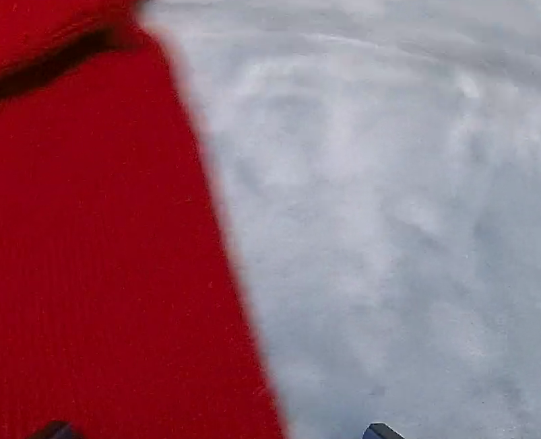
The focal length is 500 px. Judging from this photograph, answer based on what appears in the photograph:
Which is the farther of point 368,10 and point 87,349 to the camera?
point 368,10

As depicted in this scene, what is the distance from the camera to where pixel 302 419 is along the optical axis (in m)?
0.139

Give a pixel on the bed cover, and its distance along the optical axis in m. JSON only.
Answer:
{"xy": [459, 198], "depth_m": 0.180}

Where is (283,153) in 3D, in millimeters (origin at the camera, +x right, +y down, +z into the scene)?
(5, -27, 206)

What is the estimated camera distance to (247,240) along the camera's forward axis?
0.181 metres

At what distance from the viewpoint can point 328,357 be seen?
0.150 meters

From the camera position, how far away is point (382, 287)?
0.533 ft

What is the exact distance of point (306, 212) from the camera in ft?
0.609

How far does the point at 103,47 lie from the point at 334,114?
0.463ft

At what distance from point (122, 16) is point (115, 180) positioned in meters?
0.126

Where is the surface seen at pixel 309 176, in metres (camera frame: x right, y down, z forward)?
(0.015, -0.017, 0.196)

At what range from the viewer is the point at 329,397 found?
14.2 centimetres

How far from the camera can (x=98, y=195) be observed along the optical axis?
20.0 centimetres

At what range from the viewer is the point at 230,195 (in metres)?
0.196

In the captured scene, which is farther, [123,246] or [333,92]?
[333,92]

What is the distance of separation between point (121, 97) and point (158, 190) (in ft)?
0.232
